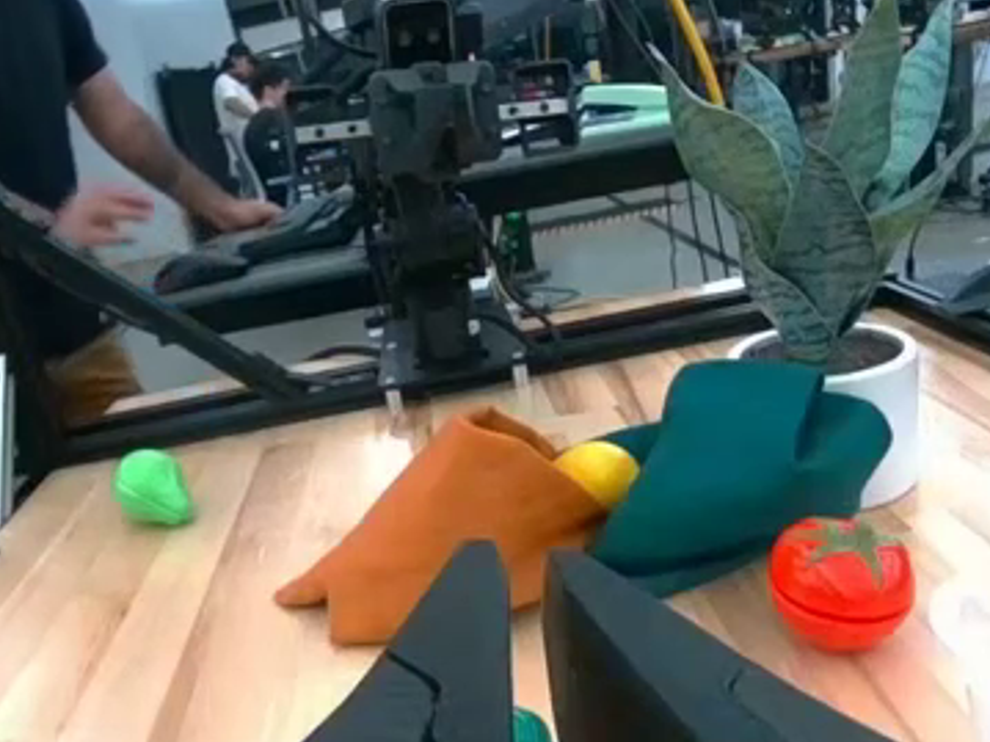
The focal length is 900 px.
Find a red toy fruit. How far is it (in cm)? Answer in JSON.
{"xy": [836, 566], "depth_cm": 35.2}
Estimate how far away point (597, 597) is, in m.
0.089
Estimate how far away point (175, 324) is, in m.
0.772
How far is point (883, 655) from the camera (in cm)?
36.1
